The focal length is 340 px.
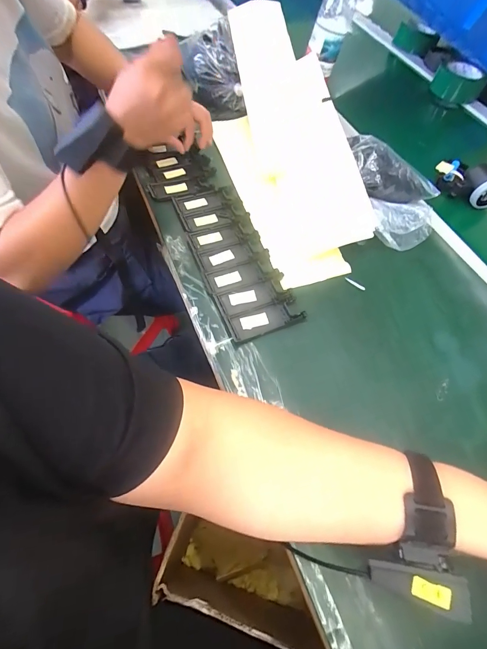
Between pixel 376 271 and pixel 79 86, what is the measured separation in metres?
0.666

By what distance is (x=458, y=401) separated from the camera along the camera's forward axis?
1.340 ft

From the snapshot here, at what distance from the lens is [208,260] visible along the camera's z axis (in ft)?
1.588

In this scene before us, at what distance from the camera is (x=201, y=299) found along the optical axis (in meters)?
0.452

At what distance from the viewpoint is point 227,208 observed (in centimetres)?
53.3

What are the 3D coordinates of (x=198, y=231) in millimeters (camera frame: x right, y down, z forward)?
(-68, -143, 506)

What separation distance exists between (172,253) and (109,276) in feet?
0.723

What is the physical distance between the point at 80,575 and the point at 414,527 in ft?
0.795

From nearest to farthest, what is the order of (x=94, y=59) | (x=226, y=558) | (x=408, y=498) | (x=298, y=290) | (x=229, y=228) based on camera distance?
(x=408, y=498) < (x=298, y=290) < (x=229, y=228) < (x=94, y=59) < (x=226, y=558)

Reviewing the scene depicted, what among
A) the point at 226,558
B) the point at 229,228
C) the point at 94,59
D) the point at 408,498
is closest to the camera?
the point at 408,498

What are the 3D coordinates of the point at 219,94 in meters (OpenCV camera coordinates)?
(-0.048, -0.465, 0.656)

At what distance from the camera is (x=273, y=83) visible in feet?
2.282

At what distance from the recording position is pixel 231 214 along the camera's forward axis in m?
0.526

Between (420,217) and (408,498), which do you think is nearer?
(408,498)

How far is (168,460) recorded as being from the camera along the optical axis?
0.289 meters

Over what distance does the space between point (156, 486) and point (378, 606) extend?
0.228m

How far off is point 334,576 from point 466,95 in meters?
0.960

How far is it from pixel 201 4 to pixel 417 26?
578mm

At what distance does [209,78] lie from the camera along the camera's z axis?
2.123 ft

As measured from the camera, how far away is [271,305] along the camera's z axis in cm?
45.1

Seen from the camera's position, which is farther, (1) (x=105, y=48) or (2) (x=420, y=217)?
(1) (x=105, y=48)

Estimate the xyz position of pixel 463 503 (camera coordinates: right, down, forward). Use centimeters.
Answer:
(16.9, 13.6, 26.1)

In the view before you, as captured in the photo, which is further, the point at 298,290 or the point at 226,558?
the point at 226,558
